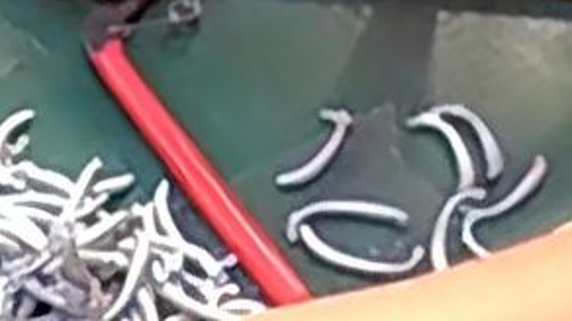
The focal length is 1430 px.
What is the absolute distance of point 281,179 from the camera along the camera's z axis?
1.168ft

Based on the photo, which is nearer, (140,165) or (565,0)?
(140,165)

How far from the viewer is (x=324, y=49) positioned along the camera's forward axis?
0.390 m

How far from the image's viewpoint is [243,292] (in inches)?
12.98

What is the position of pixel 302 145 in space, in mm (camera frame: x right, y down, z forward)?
(4, -4, 363)

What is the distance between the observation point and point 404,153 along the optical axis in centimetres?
36.6

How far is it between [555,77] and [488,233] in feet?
0.195

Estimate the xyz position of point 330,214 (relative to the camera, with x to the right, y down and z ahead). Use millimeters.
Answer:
(11, 13, 347)

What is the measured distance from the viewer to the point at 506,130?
37.0 centimetres

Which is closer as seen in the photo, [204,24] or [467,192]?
[467,192]

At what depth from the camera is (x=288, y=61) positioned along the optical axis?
387mm

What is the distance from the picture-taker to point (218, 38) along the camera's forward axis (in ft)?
1.280

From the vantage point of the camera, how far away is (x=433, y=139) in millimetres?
368

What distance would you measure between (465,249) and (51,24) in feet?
0.429

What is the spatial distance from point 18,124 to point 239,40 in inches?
2.59

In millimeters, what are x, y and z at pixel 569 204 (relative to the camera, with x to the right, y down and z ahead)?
(70, 11, 356)

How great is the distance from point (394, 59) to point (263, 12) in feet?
0.130

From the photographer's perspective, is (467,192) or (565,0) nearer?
(467,192)

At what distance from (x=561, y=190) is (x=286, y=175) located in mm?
69

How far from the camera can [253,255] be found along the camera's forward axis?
1.099 ft
